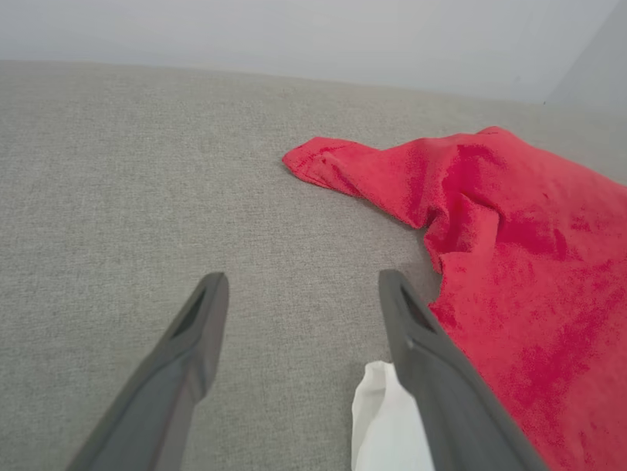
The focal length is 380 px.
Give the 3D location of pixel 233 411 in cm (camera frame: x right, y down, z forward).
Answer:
(-4.4, 9.6, 20.9)

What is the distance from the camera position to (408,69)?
624 millimetres

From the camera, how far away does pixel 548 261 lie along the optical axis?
295mm

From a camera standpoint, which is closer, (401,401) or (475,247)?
(401,401)

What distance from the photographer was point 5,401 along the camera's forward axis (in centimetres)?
19.0

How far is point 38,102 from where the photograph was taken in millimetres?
319

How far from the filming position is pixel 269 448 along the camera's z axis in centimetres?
20.5

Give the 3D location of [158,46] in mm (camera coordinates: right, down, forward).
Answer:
(-211, -258, 497)

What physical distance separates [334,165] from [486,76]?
1.760 ft

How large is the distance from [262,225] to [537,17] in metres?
0.629

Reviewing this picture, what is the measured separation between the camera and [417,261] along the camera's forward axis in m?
0.280

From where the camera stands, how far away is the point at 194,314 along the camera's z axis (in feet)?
0.277

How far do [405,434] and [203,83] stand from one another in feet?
1.144

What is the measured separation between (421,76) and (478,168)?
43.7cm

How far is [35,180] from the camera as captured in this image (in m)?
0.265

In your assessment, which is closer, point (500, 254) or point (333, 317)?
point (333, 317)

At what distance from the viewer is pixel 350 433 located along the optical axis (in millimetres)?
217

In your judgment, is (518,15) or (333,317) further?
(518,15)

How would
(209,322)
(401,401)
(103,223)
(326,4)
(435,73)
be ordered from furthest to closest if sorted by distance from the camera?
(435,73) → (326,4) → (103,223) → (401,401) → (209,322)

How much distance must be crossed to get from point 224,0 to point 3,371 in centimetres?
46.7

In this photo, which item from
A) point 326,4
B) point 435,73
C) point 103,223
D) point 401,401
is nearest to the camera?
point 401,401

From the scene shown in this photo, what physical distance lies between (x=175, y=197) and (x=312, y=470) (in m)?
0.196

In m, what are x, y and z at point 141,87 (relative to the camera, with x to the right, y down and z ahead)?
(-0.166, -0.142, 0.355)
